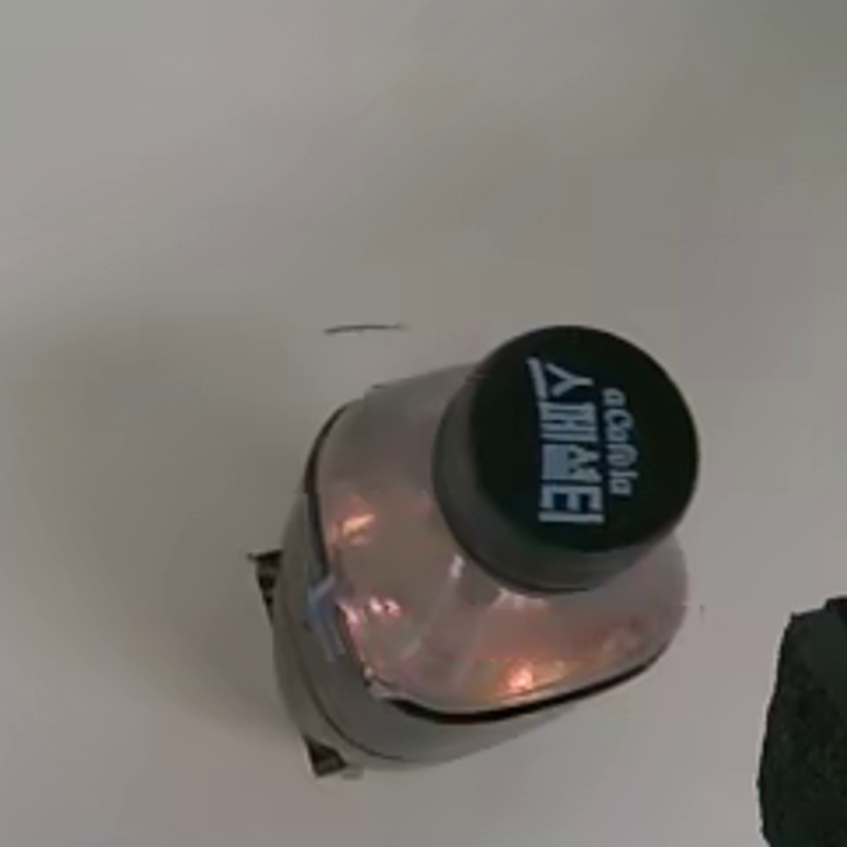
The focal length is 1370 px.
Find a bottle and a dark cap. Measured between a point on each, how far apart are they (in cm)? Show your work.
Bottle: at (477, 558), depth ~ 21.7 cm
Dark cap: at (568, 435), depth ~ 20.6 cm
Gap across the image ~ 2.3 cm
Depth gap = 21.7 - 20.6 = 1.1 cm
Total distance = sqrt(gap across the image**2 + depth gap**2) = sqrt(2.3**2 + 1.1**2) = 2.5 cm
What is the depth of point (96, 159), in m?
0.394
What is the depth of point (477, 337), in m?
0.400
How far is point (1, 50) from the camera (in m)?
0.399
